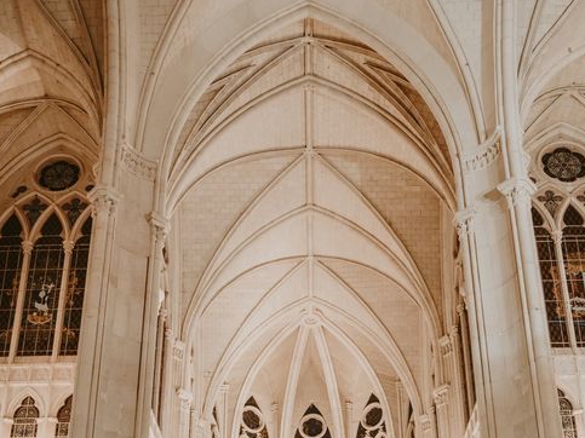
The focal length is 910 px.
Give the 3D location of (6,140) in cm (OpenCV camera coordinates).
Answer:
(-650, -178, 2064)

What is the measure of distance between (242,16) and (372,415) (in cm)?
1839

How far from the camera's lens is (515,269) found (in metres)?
14.6

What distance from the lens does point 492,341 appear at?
48.3 feet

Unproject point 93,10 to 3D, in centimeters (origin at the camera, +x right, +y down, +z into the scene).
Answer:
(-371, -391, 1687)

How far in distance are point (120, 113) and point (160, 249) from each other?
253 cm

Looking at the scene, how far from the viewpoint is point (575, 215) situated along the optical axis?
813 inches

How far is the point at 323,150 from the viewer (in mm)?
22936

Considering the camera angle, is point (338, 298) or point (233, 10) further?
point (338, 298)

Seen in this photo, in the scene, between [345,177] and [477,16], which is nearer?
[477,16]

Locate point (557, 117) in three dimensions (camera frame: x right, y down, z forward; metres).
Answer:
(6.07, -2.31, 20.65)

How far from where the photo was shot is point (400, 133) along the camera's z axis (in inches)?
810

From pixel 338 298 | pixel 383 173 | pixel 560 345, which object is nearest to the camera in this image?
pixel 560 345

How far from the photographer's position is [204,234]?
82.0ft

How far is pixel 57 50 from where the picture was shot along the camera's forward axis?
58.2 feet

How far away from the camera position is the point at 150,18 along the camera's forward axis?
16.9m

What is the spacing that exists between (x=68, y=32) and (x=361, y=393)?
19.2 metres

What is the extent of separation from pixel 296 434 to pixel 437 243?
36.8 feet

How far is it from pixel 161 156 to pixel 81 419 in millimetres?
5227

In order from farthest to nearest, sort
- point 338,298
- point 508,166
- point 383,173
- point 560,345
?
1. point 338,298
2. point 383,173
3. point 560,345
4. point 508,166

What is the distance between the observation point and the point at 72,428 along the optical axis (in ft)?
43.4

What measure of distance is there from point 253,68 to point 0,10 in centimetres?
555

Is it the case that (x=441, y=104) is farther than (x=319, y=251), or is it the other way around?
(x=319, y=251)
